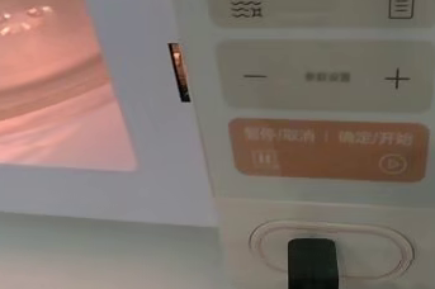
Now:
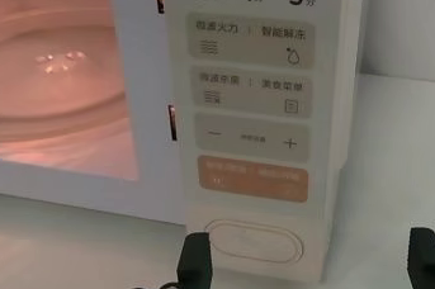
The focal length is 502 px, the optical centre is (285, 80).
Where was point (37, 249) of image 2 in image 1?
[4, 282]
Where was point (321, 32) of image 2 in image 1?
out of view
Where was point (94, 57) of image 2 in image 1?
[65, 11]
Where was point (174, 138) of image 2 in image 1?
[185, 99]
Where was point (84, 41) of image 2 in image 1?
out of view
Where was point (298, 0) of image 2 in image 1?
out of view
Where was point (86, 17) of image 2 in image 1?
out of view
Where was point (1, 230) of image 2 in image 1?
out of view
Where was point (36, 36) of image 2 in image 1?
out of view
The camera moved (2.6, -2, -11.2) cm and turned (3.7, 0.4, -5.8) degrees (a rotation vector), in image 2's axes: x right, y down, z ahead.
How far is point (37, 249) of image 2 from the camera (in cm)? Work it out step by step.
Same point in image 1: (4, 282)
Lens distortion: small
With the camera's turn undone = (4, 282) rotated by (-3.7, -0.4, 5.8) degrees = (-30, 291)
Disparity in x = -30 - 37 = -67 px
Pixels from centre = -30 - 285 = -315 px
Depth = (focal length * move right - pixels from centre * move ahead) / disparity = (502 * 2.6 - (-315) * (-11.2)) / (-67) = (1305.2 - 3528) / (-67) = -2222.8 / (-67) = 33.2 cm
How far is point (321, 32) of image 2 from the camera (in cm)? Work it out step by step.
Same point in image 1: out of view, so can't triangulate
Depth by eye: about 21.5 cm
